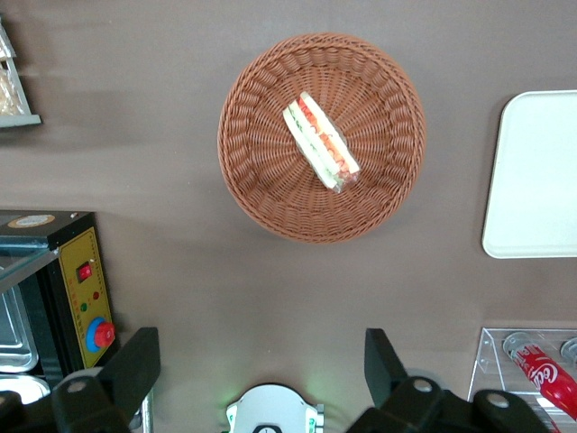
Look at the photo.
What's the approach-axis offset to the sandwich from the fingertips (centimetres)? Roughly is fine. Tell me briefly.
Looks like 31 centimetres.
What's the approach-axis offset to the round reddish-brown wicker basket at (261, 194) from the fingertips (centimetres)? Roughly is fine. Tell me briefly.
Looks like 40 centimetres.
image from the wrist: is it up or down to get on the sandwich
Tell me briefly.
Shift up.
From the wrist cam's point of view, where is the round reddish-brown wicker basket relative to the gripper's aim, horizontally and vertically (centimetres)? Roughly is fine. Tell me briefly.
Just 3 centimetres left and 3 centimetres up.
Right or left: which way to slide the gripper toward the sandwich? Tell me briefly.
Right.
